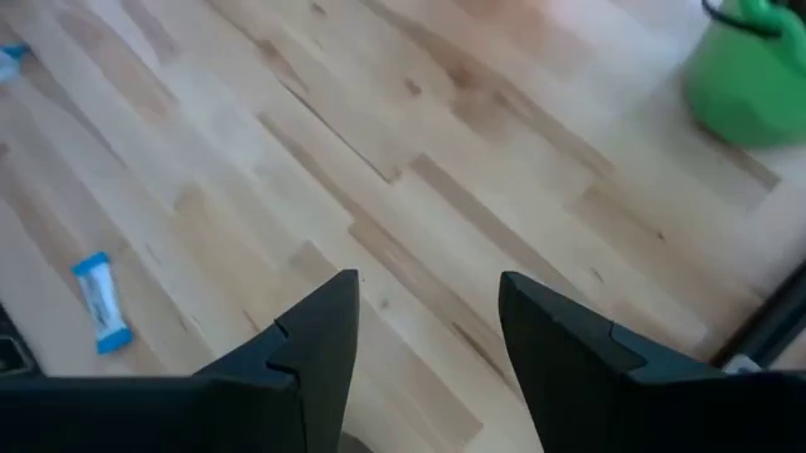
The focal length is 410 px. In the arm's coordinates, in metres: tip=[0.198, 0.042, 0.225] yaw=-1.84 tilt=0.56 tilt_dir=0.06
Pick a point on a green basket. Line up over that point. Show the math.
Green basket: pixel (746, 71)
Spot straight below the gripper: (471, 296)
Gap right in the image ≈ 0.180 m
Gap up in the image ≈ 0.142 m
Image right, in the arm's axes = (cos(yaw), sin(yaw)) = (cos(-1.84), sin(-1.84)) = (-0.266, -0.964)
Image up, in the arm's axes = (-sin(yaw), cos(yaw)) = (0.964, -0.266)
Move = gap right × image right + gap up × image up = 0.180 × (-0.266, -0.964) + 0.142 × (0.964, -0.266) = (0.089, -0.211) m
Goal = tip + move = (0.198, 0.042) + (0.089, -0.211) = (0.287, -0.169) m
Distance to move = √(0.089² + (-0.211)²) = 0.229 m
Already lined up (within 0.02 m)? 0.229 ≥ 0.02, so no
